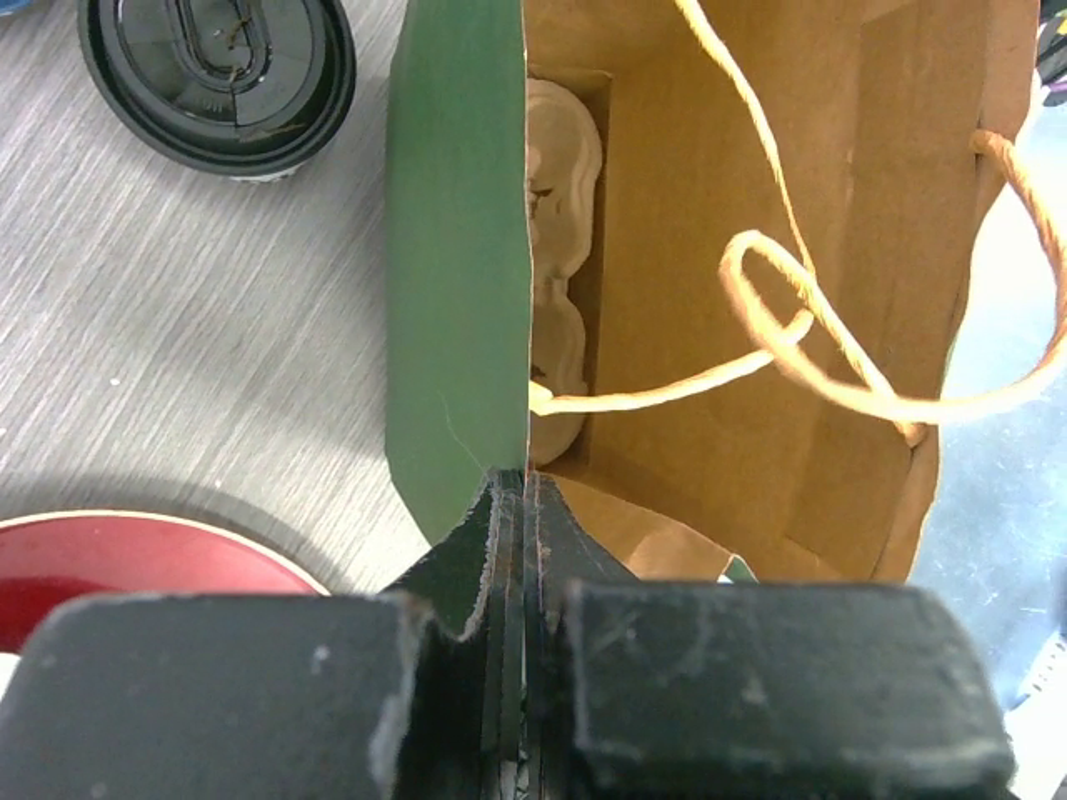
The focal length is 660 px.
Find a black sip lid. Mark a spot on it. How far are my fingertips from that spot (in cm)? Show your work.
Where the fingertips would meet: at (520, 483), depth ≈ 14.9 cm
Black sip lid: at (239, 87), depth ≈ 22.6 cm
Ahead = object depth − fingertip depth = 22.6 − 14.9 = 7.7 cm
Right of the fingertips ≈ -10.0 cm
Down from the fingertips ≈ -12.9 cm
Distance = √(ahead² + right² + down²) = √(7.7² + (-10.0)² + (-12.9)²) = 18.0 cm
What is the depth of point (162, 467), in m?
0.345
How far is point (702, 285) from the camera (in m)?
0.266
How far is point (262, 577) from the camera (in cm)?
35.7
